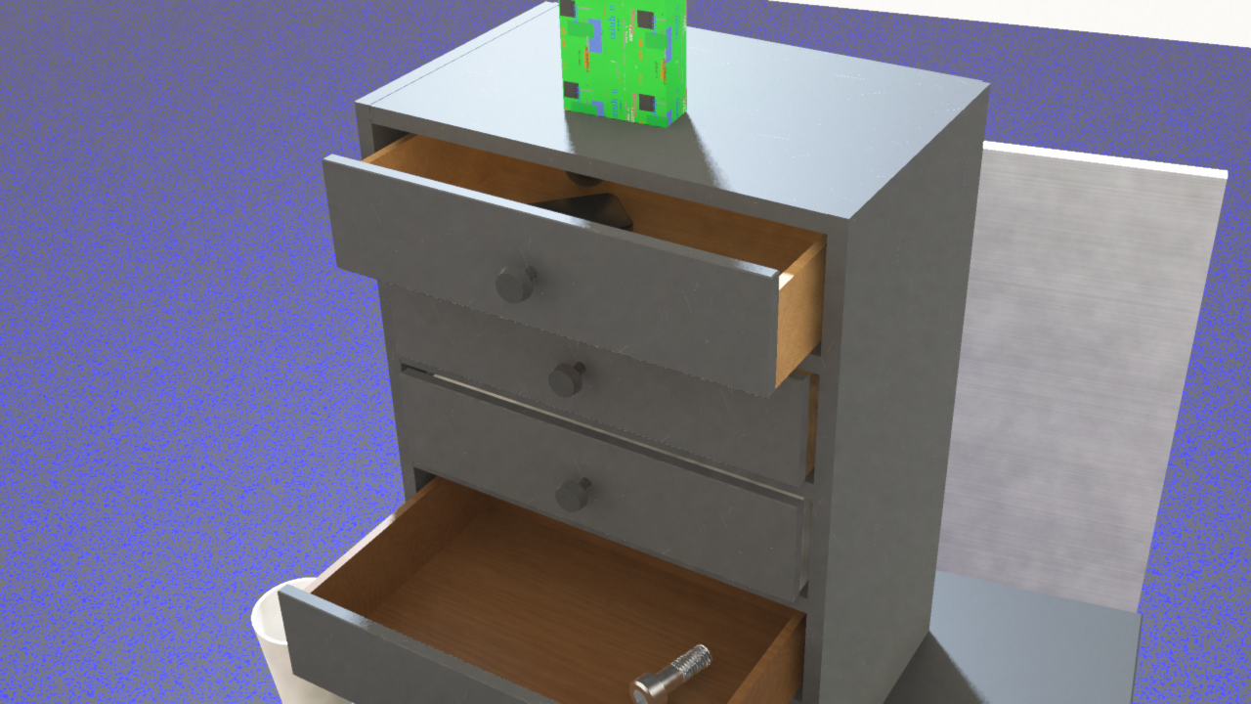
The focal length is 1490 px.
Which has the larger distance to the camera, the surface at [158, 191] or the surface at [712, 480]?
the surface at [158, 191]
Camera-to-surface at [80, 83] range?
17.5 feet
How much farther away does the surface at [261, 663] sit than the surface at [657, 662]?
5.0 feet
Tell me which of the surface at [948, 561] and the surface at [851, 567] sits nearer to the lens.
the surface at [851, 567]
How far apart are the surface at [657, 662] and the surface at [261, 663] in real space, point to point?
5.6 feet
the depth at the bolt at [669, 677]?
4.0 feet
